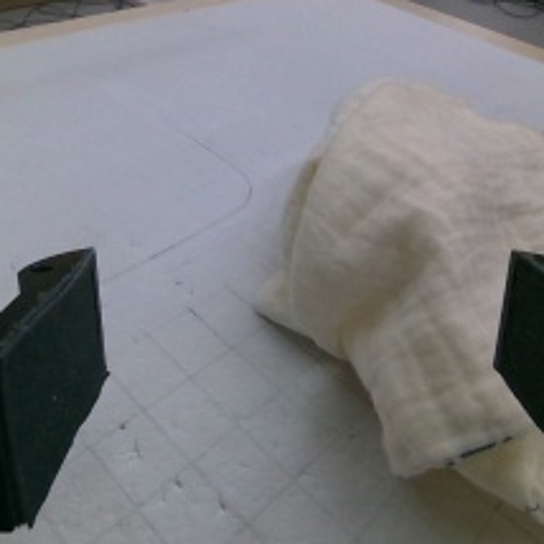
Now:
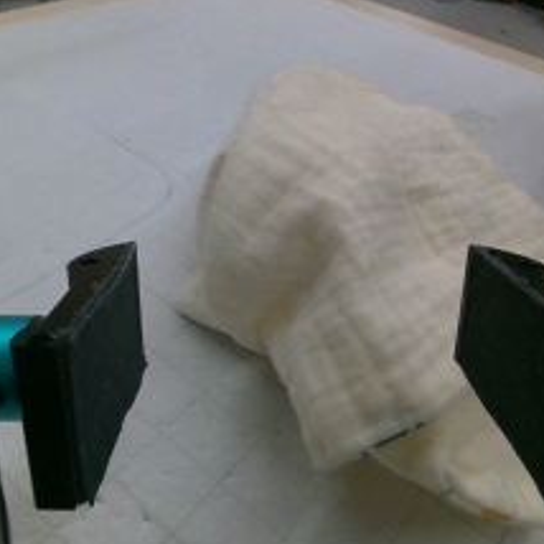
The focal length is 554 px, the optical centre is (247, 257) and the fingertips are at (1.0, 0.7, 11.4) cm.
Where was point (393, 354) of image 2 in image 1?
[483, 366]
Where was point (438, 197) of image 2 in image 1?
[529, 215]
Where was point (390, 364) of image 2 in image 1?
[480, 376]
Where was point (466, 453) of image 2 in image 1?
out of view
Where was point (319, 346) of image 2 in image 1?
[407, 353]
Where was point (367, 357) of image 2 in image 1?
[457, 367]
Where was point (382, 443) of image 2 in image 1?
[468, 454]
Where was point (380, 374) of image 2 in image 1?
[469, 385]
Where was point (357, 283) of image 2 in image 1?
[450, 294]
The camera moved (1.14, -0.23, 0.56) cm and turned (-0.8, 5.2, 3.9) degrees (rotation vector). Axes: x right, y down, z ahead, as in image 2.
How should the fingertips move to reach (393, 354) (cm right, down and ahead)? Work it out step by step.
In image 1: (483, 366)
Lens distortion: small
Corrected for the turn = (483, 366) rotated by (0.8, -5.2, -3.9) degrees = (431, 340)
Shift in x = 431 - 393 = 38 px
Pixels from centre = 431 - 247 = 184 px
Depth = (focal length * move right - pixels from centre * move ahead) / shift = (554 * 1.14 - 184 * 0.56) / 38 = (631.56 - 103.04) / 38 = 528.52 / 38 = 13.9 cm
Right of the camera = (x - centre x) * depth / focal length = (393 - 247) * 13.9 / 554 = 3.7 cm
Down from the camera = (y - centre y) * depth / focal length = (354 - 257) * 13.9 / 554 = 2.4 cm
From the fingertips = (right, down, depth) - fingertips = (3.7, 2.4, 13.9) - (1.0, 0.7, 11.4) = (2.7, 1.7, 2.5) cm
Between the fingers? no
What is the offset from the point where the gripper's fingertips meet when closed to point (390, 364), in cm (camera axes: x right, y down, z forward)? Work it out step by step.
In image 1: (480, 376)
Lens distortion: small
Corrected for the turn = (480, 376) rotated by (0.8, -5.2, -3.9) degrees = (429, 350)
Shift in x = 429 - 390 = 39 px
Pixels from centre = 429 - 247 = 182 px
Depth = (focal length * move right - pixels from centre * move ahead) / shift = (554 * 1.14 - 182 * 0.56) / 39 = (631.56 - 101.92) / 39 = 529.64 / 39 = 13.6 cm
Right of the camera = (x - centre x) * depth / focal length = (390 - 247) * 13.6 / 554 = 3.5 cm
Down from the camera = (y - centre y) * depth / focal length = (364 - 257) * 13.6 / 554 = 2.6 cm
From the fingertips = (right, down, depth) - fingertips = (3.5, 2.6, 13.6) - (1.0, 0.7, 11.4) = (2.5, 1.9, 2.2) cm
Between the fingers? no
